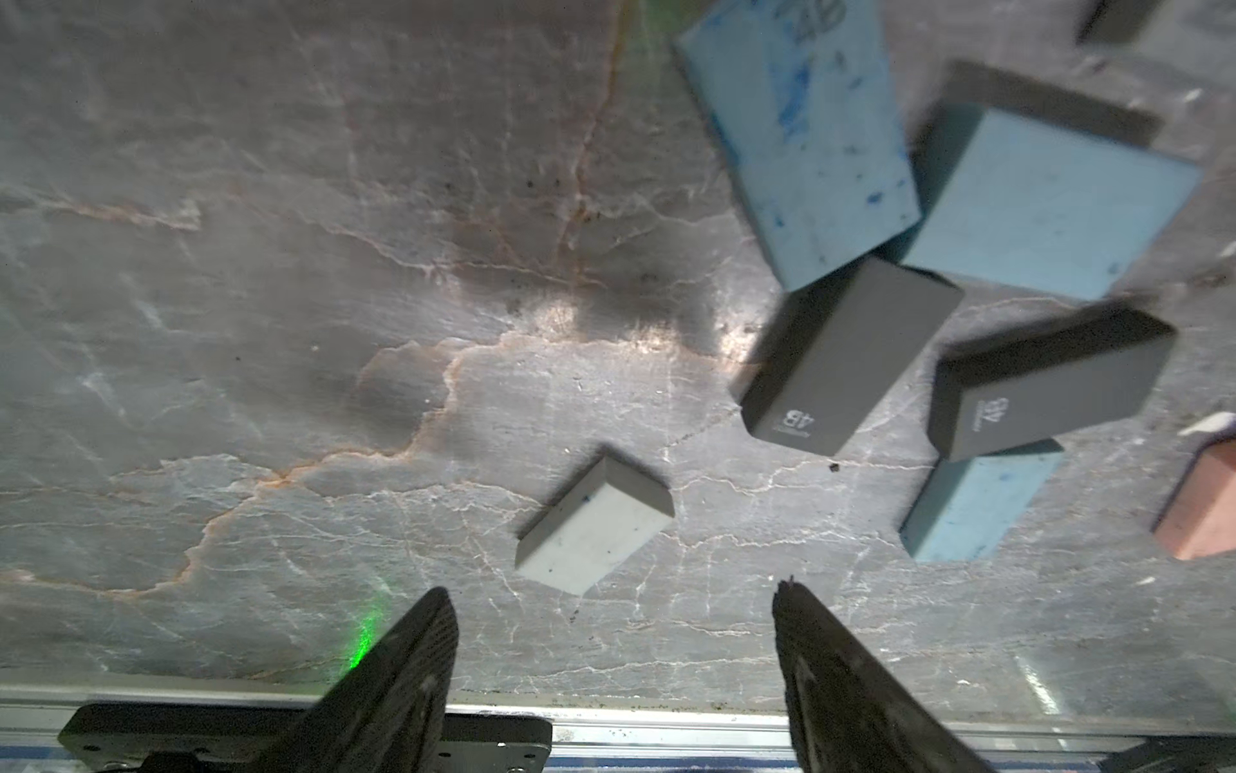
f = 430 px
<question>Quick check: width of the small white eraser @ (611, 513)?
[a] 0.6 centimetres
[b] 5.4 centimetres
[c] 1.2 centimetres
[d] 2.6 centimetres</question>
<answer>d</answer>
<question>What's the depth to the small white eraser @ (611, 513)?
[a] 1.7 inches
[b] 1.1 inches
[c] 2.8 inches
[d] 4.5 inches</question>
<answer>d</answer>
